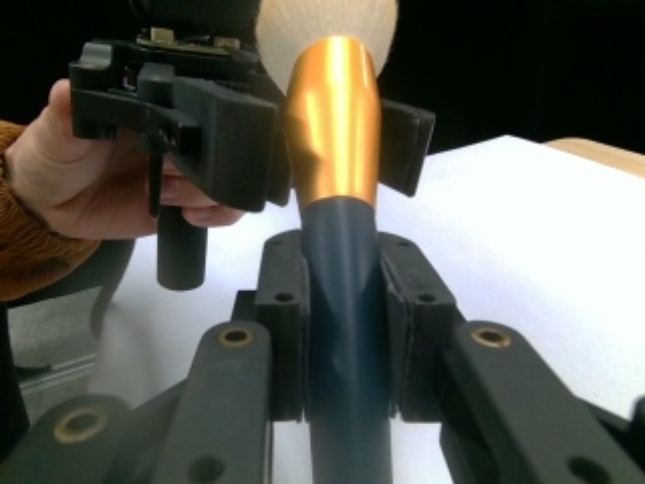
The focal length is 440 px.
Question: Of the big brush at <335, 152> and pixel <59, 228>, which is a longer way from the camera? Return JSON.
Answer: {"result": "pixel <59, 228>"}

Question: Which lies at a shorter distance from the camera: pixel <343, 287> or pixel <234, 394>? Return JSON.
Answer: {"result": "pixel <234, 394>"}

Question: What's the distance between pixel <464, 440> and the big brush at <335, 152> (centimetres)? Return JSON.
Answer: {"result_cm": 5.7}

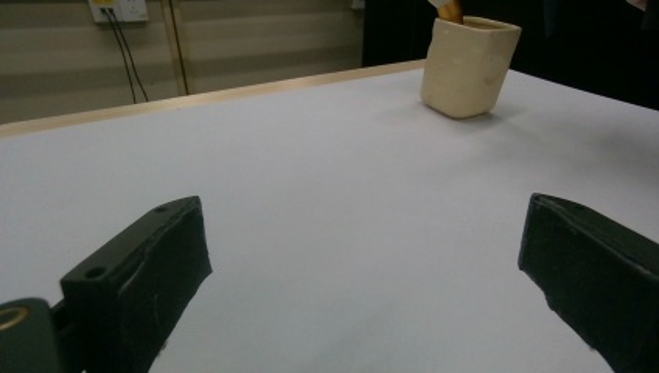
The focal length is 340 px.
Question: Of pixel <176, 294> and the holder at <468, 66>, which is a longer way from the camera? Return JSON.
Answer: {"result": "holder at <468, 66>"}

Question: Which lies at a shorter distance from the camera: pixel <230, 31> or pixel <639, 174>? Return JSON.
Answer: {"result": "pixel <639, 174>"}

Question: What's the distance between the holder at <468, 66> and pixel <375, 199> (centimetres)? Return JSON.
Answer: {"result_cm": 22.1}

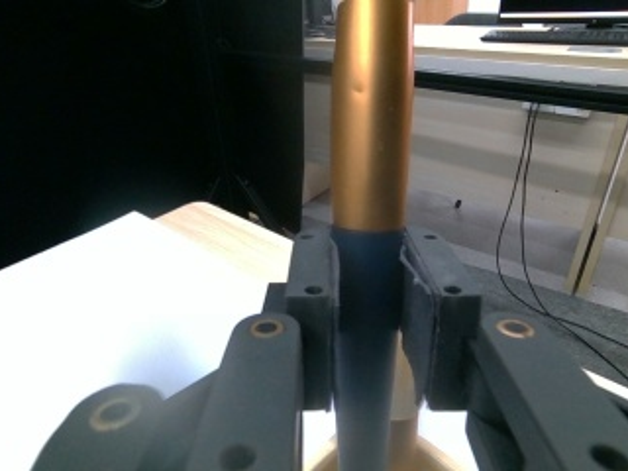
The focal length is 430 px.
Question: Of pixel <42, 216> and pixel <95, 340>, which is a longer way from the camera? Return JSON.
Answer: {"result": "pixel <42, 216>"}

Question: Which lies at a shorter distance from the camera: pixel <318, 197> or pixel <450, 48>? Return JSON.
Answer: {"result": "pixel <450, 48>"}

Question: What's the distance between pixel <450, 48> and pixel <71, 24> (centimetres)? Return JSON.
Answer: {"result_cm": 101.7}

